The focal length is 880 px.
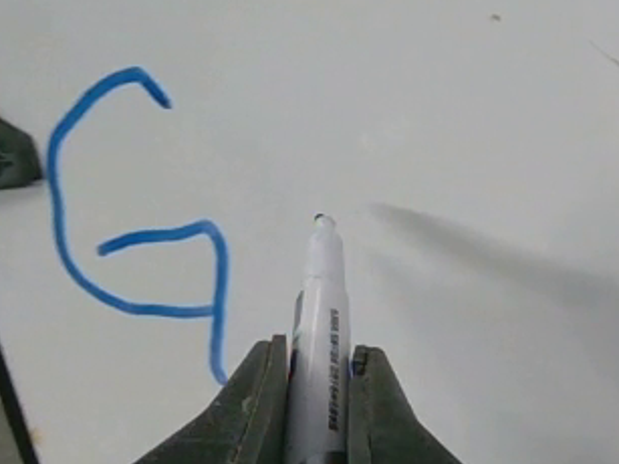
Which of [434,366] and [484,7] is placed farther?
[434,366]

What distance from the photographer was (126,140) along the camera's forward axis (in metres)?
0.22

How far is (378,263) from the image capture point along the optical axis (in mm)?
216

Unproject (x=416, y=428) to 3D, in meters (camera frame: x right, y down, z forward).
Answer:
(0.013, 0.023, 0.103)

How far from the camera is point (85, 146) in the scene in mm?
221

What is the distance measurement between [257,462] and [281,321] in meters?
0.14

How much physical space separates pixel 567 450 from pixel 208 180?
0.380 feet

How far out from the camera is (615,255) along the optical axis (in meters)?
0.20

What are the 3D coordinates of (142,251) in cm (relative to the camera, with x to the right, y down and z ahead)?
(-4.3, 0.5, 23.0)

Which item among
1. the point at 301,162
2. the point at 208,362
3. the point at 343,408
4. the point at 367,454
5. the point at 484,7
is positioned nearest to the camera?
the point at 367,454

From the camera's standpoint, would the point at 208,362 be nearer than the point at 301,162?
No

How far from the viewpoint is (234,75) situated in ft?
0.68

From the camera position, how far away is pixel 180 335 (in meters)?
0.24

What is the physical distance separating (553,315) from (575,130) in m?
0.05

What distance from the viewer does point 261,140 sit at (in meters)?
0.21

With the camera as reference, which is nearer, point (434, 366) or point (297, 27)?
point (297, 27)

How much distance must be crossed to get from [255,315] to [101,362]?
0.05 m

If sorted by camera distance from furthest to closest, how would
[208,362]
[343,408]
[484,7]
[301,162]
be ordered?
[208,362]
[301,162]
[484,7]
[343,408]

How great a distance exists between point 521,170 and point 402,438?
11.5 centimetres

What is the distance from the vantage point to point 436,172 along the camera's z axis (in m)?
0.20

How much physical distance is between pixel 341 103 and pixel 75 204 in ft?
0.25

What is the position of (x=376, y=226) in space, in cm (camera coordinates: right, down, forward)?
(1.6, -0.1, 21.3)

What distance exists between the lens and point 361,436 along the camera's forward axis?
0.10 metres
